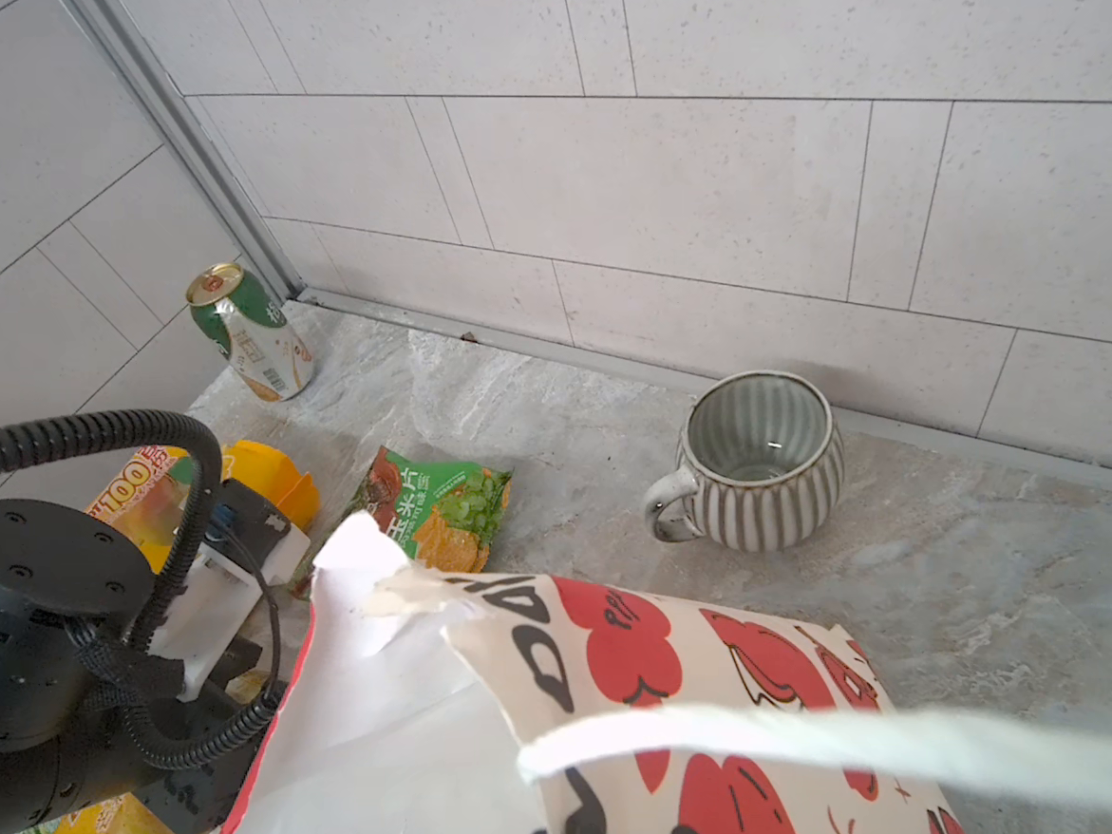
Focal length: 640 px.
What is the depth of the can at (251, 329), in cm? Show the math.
Physical size ≈ 6.2 cm
Opposite edges: (223, 353), (279, 308)
Size in pixels = √((279 - 223)² + (353 - 308)²) = 72 px
Distance = focal length · physical size / size in pixels = 640 · 6.2 / 72 = 55.1 cm
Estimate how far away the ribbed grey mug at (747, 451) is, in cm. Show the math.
Physical size ≈ 10.9 cm
Opposite edges: (736, 549), (757, 371)
Size in pixels = √((757 - 736)² + (549 - 371)²) = 179 px
Distance = focal length · physical size / size in pixels = 640 · 10.9 / 179 = 39.0 cm
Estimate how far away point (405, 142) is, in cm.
51.9
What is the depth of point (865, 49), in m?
0.315
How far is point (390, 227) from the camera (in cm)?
61.5
